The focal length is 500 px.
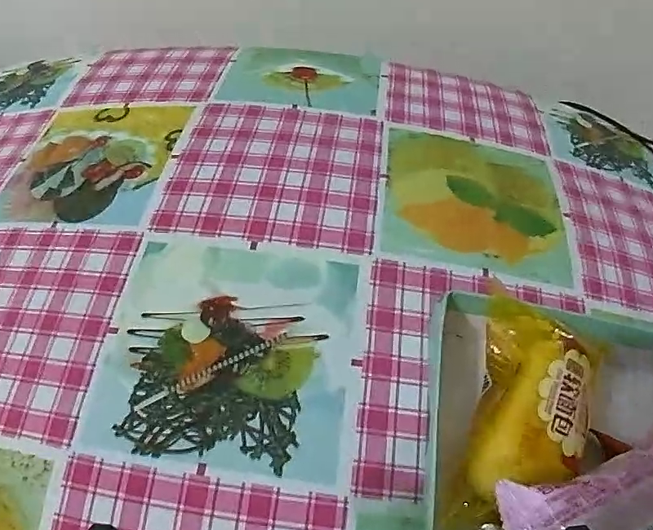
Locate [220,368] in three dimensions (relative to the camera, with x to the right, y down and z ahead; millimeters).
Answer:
(-48, 45, 218)

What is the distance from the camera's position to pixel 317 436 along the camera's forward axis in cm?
20.1

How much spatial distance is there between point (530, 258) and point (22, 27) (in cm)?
48.7

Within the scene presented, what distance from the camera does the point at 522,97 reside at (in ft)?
1.265

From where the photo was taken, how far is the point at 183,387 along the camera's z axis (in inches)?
8.31

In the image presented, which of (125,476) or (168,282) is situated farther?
(168,282)

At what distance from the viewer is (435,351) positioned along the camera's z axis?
7.87 inches

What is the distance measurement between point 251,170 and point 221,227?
4.8 cm

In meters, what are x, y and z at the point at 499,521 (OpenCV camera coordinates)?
(0.065, 0.092, 0.160)

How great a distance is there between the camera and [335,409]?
0.689 ft

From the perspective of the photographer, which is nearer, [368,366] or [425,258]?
[368,366]

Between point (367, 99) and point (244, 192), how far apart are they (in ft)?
0.428

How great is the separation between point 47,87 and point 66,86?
20 millimetres

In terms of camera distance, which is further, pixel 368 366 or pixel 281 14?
pixel 281 14

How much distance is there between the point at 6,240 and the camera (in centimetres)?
26.1

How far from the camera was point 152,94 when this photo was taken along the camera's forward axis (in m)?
0.351

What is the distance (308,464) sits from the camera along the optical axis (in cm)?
19.3
